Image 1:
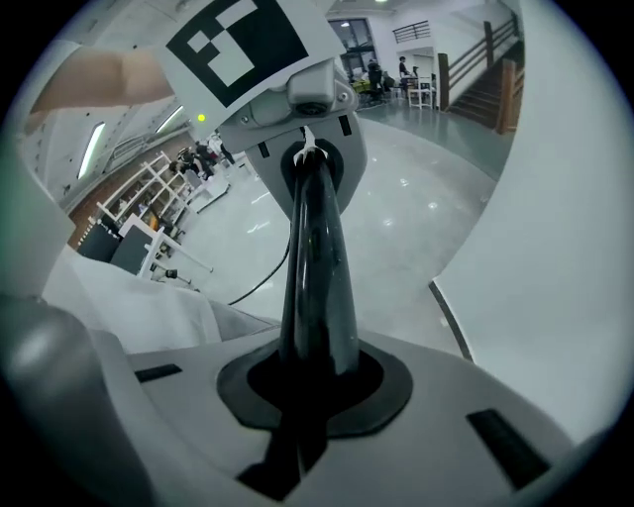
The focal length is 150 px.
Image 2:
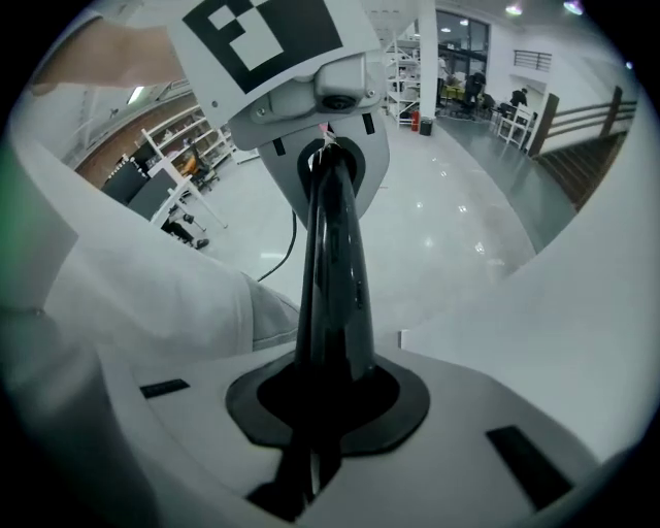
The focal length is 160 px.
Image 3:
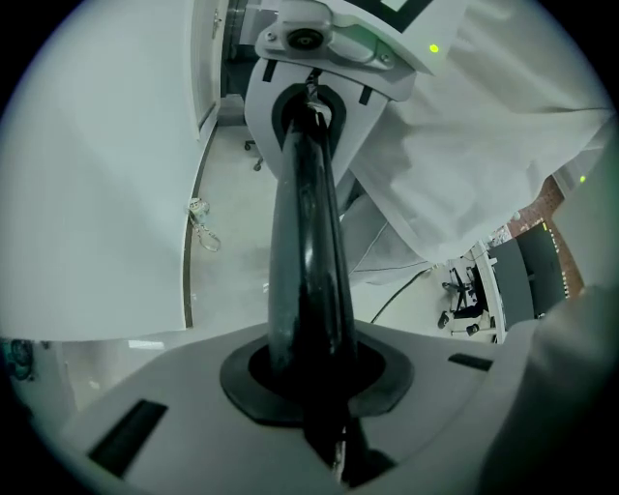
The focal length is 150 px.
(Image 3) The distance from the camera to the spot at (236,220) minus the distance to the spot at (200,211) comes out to 0.2 metres.
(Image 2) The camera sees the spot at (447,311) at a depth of 0.9 metres.
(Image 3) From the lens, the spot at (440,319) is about 1.3 metres away.
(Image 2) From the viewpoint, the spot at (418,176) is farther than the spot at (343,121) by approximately 1.5 metres.
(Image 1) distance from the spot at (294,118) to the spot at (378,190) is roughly 1.6 metres
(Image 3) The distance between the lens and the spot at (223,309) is 0.8 metres.
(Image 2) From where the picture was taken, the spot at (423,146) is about 2.0 metres away.
